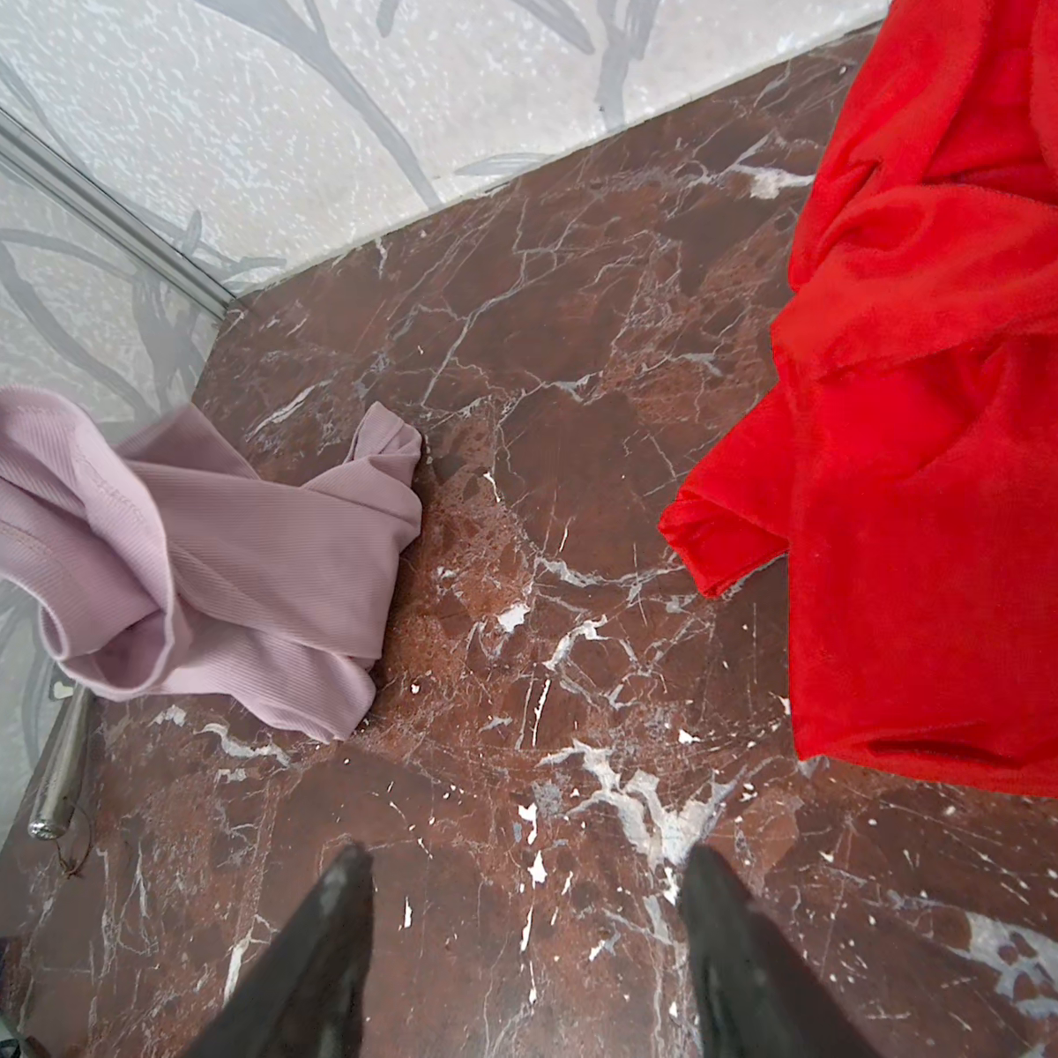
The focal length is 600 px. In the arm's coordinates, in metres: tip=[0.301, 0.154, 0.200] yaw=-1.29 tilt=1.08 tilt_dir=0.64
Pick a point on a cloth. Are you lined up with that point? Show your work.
Cloth: pixel (203, 578)
Spot straight below the gripper: (777, 879)
Error right in the picture ≈ -0.226 m
Error up in the picture ≈ 0.129 m
Picture right, in the arm's axes = (cos(yaw), sin(yaw)) = (cos(-1.29), sin(-1.29)) = (0.277, -0.961)
Picture up, in the arm's axes = (-sin(yaw), cos(yaw)) = (0.961, 0.277)
Move = error right × picture right + error up × picture up = -0.226 × (0.277, -0.961) + 0.129 × (0.961, 0.277) = (0.061, 0.253) m
Target = tip + move = (0.301, 0.154) + (0.061, 0.253) = (0.362, 0.407) m
Distance to move = √(0.061² + 0.253²) = 0.260 m
Lined up (within 0.02 m)? 0.260 ≥ 0.02, so no
